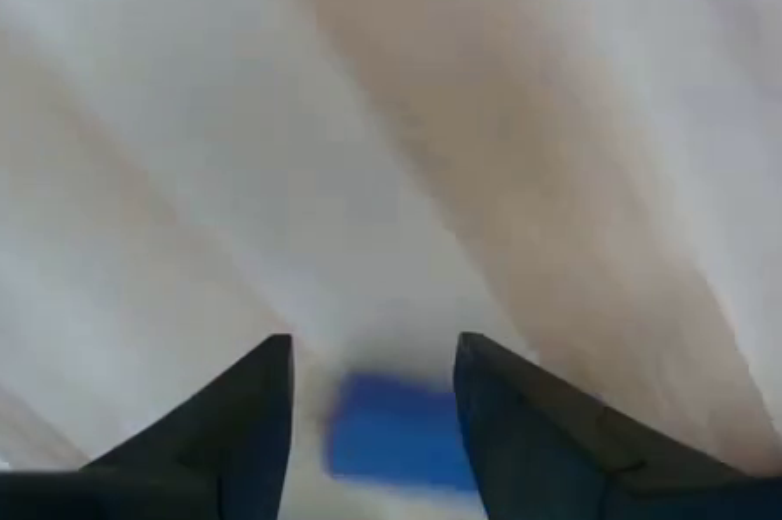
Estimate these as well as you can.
what correction lines the end effector up with the blue block at pixel x=395, y=440? horizontal and vertical
Answer:
Right: 0 inches, then down: 2 inches
